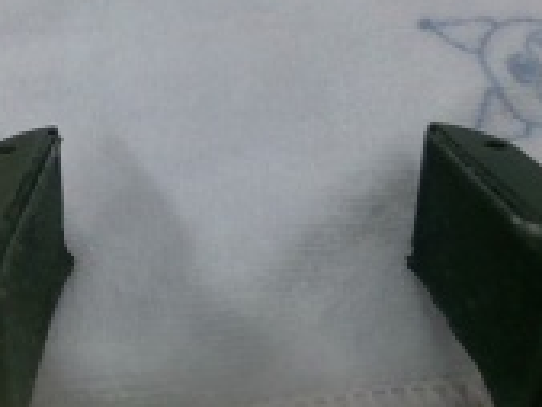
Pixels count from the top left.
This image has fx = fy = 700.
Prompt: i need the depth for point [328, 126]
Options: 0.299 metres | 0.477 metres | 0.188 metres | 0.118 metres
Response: 0.118 metres

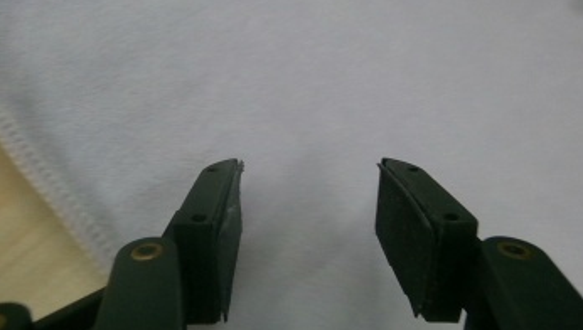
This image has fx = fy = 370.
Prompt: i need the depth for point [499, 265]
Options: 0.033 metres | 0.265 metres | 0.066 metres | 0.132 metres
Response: 0.066 metres

